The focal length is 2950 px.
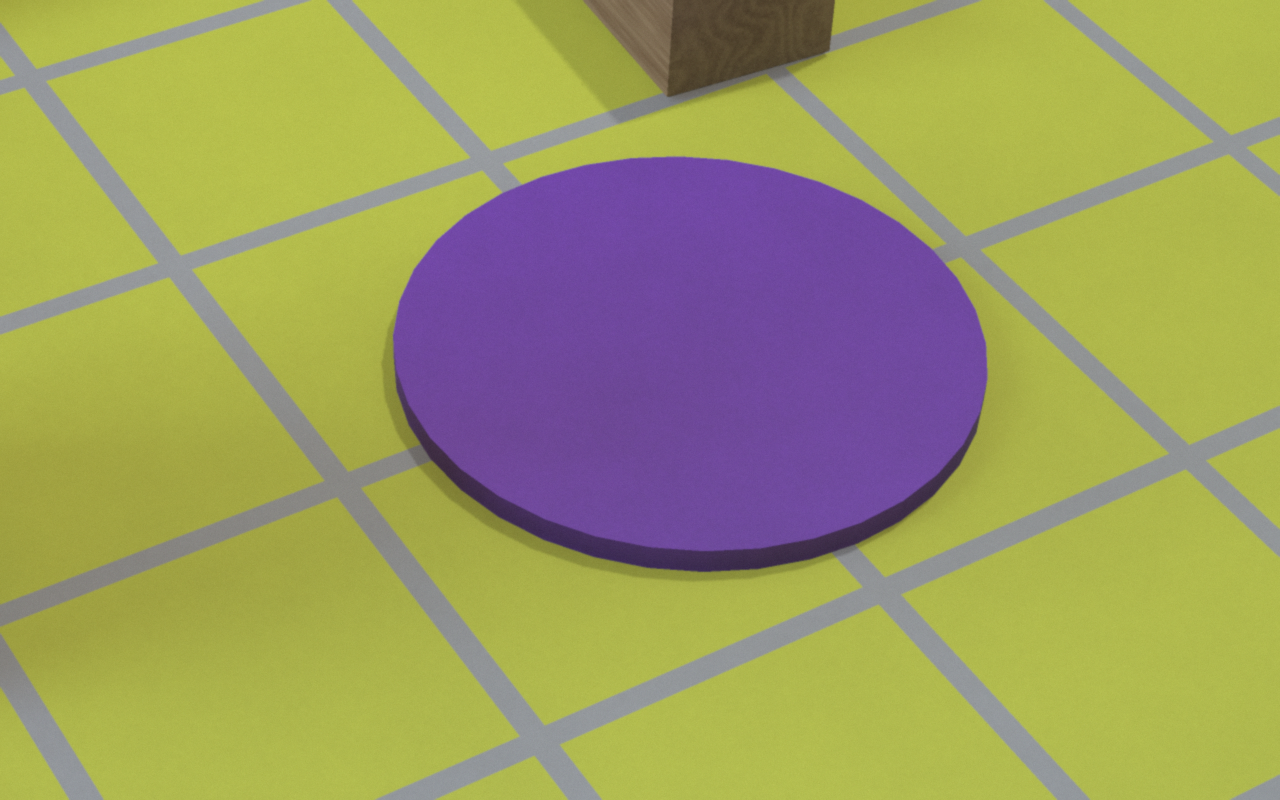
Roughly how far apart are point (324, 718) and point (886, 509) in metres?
0.082

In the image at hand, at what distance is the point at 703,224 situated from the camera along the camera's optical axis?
443 mm

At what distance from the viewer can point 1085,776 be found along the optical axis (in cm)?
37.2

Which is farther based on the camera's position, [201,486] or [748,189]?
[748,189]

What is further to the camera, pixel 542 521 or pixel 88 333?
pixel 88 333

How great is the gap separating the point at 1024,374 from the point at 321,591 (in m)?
0.109

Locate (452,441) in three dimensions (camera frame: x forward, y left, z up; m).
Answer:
(0.406, 0.026, -0.006)

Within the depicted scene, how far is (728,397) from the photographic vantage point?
415 mm

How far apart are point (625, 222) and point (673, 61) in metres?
0.037

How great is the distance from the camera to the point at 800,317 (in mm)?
428

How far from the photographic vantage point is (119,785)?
1.192 feet

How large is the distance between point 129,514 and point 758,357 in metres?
0.092

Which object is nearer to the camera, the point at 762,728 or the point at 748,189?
the point at 762,728

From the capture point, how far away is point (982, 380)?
16.54 inches

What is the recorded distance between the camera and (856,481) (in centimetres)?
40.3

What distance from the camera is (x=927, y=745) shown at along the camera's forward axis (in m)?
0.374

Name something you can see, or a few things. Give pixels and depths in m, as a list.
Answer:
- coaster [689,363]: 0.420 m

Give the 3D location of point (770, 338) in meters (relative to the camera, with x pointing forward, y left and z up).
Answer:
(0.425, -0.019, 0.009)
